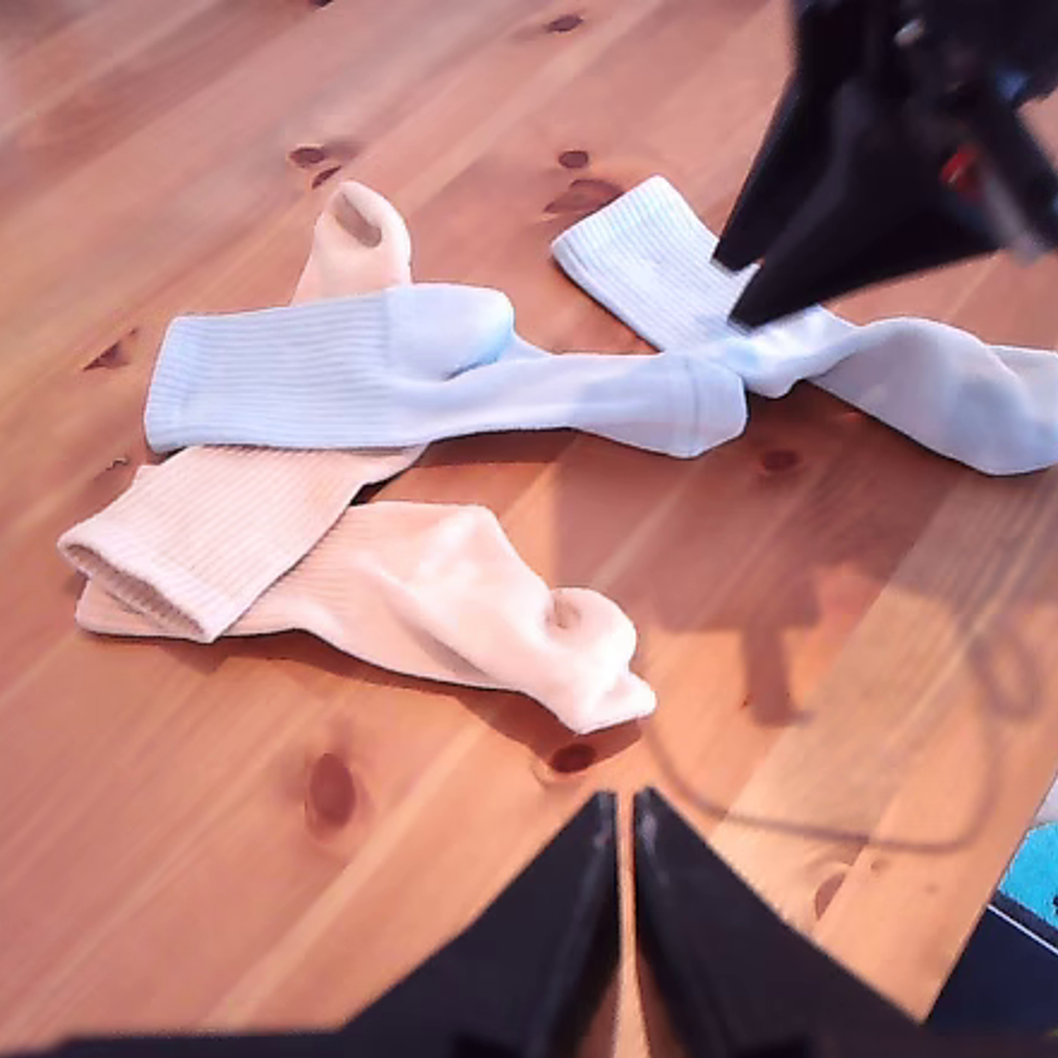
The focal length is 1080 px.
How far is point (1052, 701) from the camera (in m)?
0.401
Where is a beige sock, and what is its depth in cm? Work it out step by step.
Pixel: (421, 588)
Opposite edges: (438, 680), (486, 509)
Size in pixels = √((486 - 438)² + (680 - 509)²) = 178 px
True size ≈ 6.9 cm
Distance from the camera = focal length × true size / size in pixels = 1080 × 6.9 / 178 = 41.9 cm
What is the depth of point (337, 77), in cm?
56.1
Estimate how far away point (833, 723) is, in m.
0.394
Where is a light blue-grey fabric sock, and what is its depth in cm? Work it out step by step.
Pixel: (406, 365)
Opposite edges: (157, 365), (733, 371)
Size in pixels = √((733 - 157)² + (371 - 365)²) = 576 px
True size ≈ 23.4 cm
Distance from the camera = focal length × true size / size in pixels = 1080 × 23.4 / 576 = 43.9 cm
